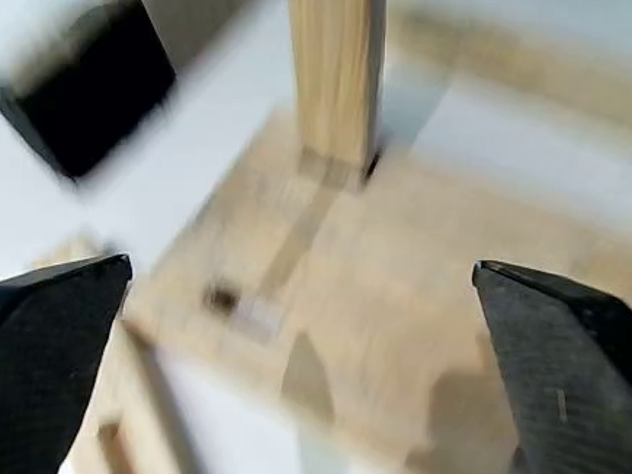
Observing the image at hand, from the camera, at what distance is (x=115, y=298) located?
0.096 m

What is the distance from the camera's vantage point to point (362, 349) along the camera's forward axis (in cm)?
19.7

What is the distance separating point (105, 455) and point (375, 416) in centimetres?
11.7

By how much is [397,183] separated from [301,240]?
0.066m

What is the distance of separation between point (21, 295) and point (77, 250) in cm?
21.9

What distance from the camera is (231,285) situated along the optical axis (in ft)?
0.711

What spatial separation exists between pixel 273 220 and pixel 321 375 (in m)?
0.088

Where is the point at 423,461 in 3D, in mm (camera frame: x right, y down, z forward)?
(43, 90, 173)

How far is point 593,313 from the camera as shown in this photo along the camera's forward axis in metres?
0.065

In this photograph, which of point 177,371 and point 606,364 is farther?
point 177,371

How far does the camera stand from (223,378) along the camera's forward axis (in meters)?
0.213

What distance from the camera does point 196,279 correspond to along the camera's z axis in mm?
219

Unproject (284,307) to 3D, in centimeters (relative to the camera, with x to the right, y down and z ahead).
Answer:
(-1.5, 3.4, 20.9)

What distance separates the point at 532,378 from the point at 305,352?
13.1 centimetres

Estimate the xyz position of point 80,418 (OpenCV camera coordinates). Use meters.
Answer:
(-0.044, 0.034, 0.082)

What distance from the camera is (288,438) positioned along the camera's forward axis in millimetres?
197

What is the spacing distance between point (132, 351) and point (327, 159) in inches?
5.87

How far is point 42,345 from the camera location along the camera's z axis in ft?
0.229

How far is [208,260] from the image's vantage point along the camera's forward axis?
0.226 m

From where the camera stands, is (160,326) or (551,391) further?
(160,326)

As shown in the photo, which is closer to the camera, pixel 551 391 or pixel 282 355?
pixel 551 391
